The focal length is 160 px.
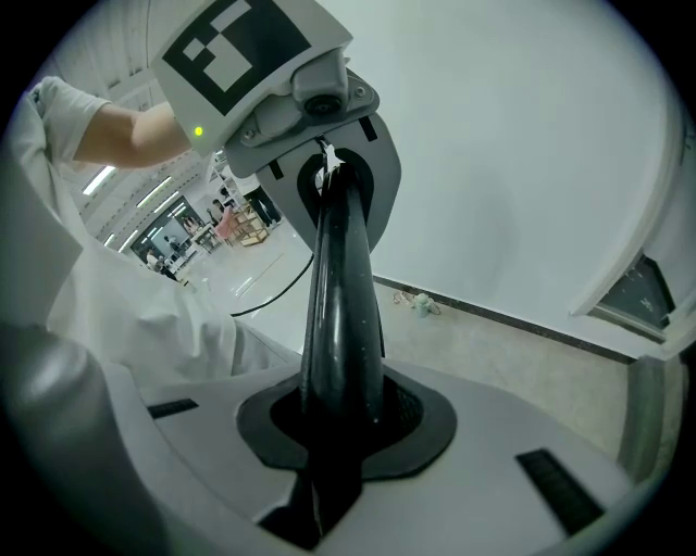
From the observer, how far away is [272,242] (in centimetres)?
274.7

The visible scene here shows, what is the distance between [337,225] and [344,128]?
0.064 metres

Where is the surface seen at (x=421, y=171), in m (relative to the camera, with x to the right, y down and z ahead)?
(0.281, -0.422, 0.568)

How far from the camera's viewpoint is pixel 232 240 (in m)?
3.912

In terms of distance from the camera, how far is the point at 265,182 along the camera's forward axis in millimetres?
100

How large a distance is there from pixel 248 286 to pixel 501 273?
2556 mm

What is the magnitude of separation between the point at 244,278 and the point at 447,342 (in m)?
2.599

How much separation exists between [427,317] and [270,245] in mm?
2667

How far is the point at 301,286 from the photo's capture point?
1.695 metres

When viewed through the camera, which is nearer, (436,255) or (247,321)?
(436,255)

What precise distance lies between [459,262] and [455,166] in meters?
0.469

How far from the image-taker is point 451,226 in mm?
661

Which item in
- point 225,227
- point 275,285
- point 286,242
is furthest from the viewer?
point 225,227

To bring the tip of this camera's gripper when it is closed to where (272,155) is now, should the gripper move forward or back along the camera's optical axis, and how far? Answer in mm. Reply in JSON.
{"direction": "back", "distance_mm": 19}

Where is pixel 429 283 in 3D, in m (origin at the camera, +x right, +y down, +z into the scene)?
(0.501, 0.055, 1.007)

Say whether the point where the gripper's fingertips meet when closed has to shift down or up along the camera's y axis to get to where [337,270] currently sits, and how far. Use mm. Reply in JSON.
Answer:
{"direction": "up", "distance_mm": 55}

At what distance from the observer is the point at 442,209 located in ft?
2.077

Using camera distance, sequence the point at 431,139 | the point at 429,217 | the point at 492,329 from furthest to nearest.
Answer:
the point at 492,329, the point at 429,217, the point at 431,139

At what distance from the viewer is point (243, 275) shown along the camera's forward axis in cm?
229.5

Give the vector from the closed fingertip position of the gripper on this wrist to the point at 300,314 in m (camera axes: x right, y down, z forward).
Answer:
(-0.456, 0.301, 1.326)

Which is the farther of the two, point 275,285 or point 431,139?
point 275,285

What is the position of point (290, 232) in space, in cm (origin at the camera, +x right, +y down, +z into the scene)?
(-107.4, -75.4, 275.4)

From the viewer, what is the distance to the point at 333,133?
85 mm

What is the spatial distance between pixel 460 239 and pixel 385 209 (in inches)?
29.42

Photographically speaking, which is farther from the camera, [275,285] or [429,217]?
[275,285]

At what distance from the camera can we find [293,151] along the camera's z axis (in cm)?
8.9

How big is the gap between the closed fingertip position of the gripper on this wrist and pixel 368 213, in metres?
0.102
